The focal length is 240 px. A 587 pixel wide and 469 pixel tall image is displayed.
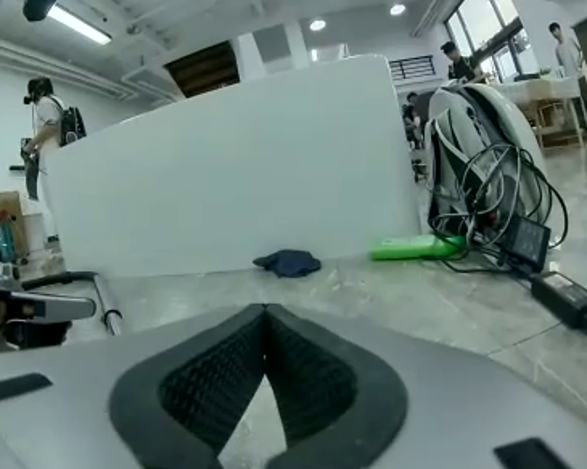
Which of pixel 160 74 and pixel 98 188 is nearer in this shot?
pixel 98 188

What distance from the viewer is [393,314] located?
1.351 feet

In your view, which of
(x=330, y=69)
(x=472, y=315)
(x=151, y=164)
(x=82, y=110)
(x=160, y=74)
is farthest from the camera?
(x=160, y=74)

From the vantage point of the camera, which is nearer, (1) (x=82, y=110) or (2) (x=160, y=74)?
(1) (x=82, y=110)

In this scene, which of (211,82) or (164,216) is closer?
(164,216)

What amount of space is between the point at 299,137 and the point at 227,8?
351.7cm

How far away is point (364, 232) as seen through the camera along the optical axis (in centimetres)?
70.2

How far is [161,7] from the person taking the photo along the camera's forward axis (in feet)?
6.095

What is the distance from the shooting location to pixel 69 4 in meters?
1.311

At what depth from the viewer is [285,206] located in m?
0.697

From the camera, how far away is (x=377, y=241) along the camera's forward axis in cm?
66.8

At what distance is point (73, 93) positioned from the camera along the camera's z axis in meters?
2.576

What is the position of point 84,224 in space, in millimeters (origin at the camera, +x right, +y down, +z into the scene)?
(-826, -6, 774)

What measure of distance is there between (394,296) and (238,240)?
460mm

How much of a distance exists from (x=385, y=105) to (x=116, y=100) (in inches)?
205.88

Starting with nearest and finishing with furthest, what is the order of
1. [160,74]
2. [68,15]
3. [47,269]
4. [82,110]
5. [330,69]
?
[330,69] < [47,269] < [68,15] < [82,110] < [160,74]

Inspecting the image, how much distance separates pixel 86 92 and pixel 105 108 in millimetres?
503

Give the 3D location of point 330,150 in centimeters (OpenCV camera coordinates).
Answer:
(10.7, -23.2, 65.0)

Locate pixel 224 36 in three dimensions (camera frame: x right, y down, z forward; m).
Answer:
(-0.980, -2.911, 2.747)

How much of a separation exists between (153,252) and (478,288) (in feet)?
2.940

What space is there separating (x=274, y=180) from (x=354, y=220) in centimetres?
25.7

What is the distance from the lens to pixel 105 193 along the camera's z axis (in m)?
0.734

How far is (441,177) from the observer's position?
2.140 feet
